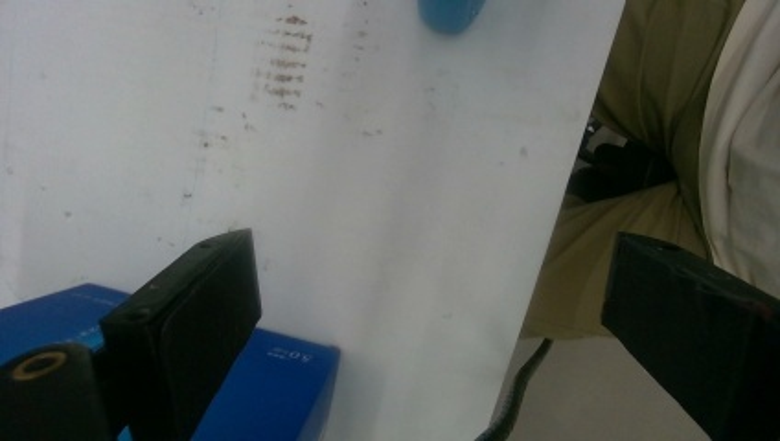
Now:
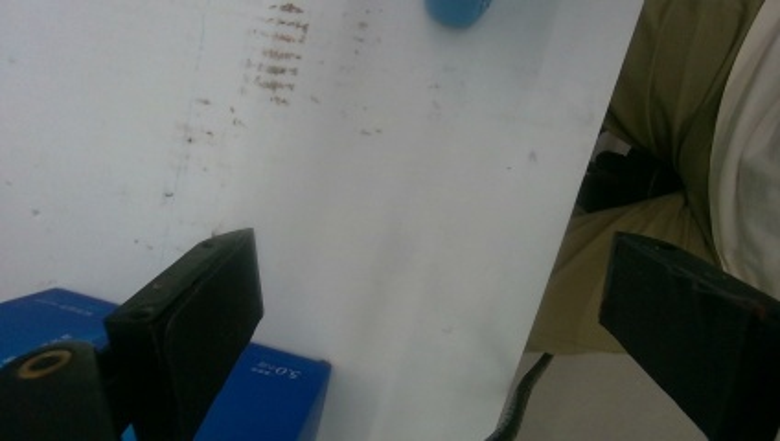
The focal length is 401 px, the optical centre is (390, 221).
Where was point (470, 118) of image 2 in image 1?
[463, 118]
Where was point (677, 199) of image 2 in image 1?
[670, 188]
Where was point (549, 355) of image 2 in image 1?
[548, 340]
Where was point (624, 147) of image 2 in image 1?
[621, 140]
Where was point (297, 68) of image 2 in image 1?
[302, 76]
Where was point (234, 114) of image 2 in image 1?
[246, 120]
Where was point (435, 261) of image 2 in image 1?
[434, 252]
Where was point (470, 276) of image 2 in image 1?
[467, 265]
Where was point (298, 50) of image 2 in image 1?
[303, 59]
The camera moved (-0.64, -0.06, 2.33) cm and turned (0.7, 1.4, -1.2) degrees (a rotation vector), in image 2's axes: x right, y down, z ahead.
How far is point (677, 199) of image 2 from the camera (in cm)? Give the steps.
Match in image 1: (670, 188)
Lens distortion: small
Corrected for the turn = (670, 188) rotated by (-0.7, -1.4, 1.2) degrees = (656, 199)
Parallax in x = 656 - 677 = -21 px
Pixels from centre = 656 - 390 = 266 px
Depth = (focal length * move right - pixels from centre * move ahead) / parallax = (401 * (-0.64) - 266 * 2.33) / (-21) = (-256.64 - 619.78) / (-21) = -876.42 / (-21) = 41.7 cm
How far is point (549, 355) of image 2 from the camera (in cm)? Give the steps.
Match in image 1: (548, 340)
Lens distortion: small
Corrected for the turn = (548, 340) rotated by (-0.7, -1.4, 1.2) degrees = (535, 347)
Parallax in x = 535 - 549 = -14 px
Pixels from centre = 535 - 390 = 145 px
Depth = (focal length * move right - pixels from centre * move ahead) / parallax = (401 * (-0.64) - 145 * 2.33) / (-14) = (-256.64 - 337.85) / (-14) = -594.49 / (-14) = 42.5 cm
